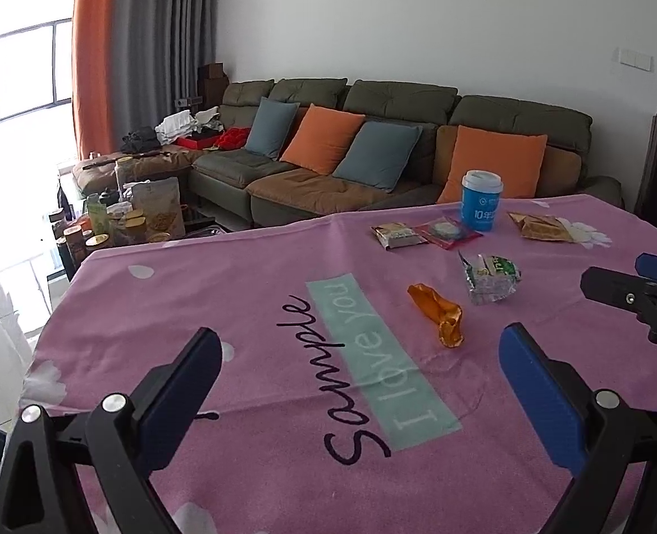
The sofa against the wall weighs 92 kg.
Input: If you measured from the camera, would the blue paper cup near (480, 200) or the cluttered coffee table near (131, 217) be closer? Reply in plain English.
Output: In the comparison between the blue paper cup near (480, 200) and the cluttered coffee table near (131, 217), the closer to the camera is the blue paper cup.
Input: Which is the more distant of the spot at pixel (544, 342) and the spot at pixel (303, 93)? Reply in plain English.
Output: In this photo, of the spot at pixel (544, 342) and the spot at pixel (303, 93), the more distant one is the spot at pixel (303, 93).
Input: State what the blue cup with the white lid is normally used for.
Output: Holding drinks
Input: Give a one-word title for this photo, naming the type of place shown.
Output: Lounge
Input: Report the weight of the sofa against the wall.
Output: 92 kg
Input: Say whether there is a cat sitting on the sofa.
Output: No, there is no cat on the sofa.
